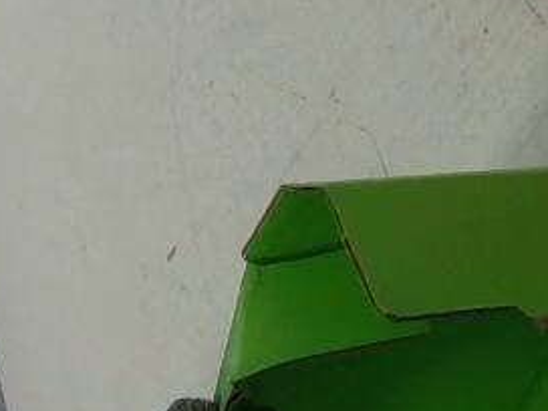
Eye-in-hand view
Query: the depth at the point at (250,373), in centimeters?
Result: 11.4
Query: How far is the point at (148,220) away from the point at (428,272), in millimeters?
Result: 296
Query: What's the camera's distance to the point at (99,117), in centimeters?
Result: 43.4
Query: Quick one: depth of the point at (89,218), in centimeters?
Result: 46.6
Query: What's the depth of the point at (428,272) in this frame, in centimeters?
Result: 10.7
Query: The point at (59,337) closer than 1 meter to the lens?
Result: Yes
